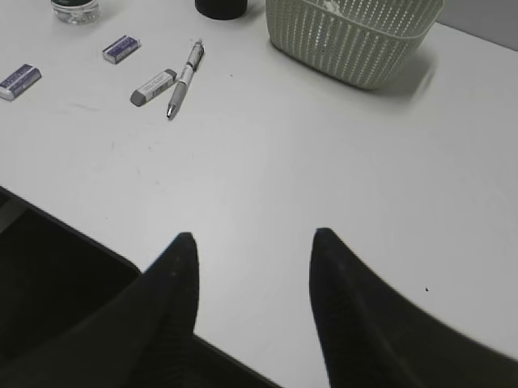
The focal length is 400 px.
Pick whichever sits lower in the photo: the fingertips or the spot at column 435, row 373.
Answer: In the photo, the spot at column 435, row 373 appears lower than the fingertips.
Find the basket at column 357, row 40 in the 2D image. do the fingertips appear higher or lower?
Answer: The fingertips are lower in the 2D image.
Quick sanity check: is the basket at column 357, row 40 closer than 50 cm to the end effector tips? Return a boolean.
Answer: True
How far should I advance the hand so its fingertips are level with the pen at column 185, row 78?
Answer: The pen at column 185, row 78 is 38.9 cm ahead.
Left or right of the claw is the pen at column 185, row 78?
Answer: Looks like left.
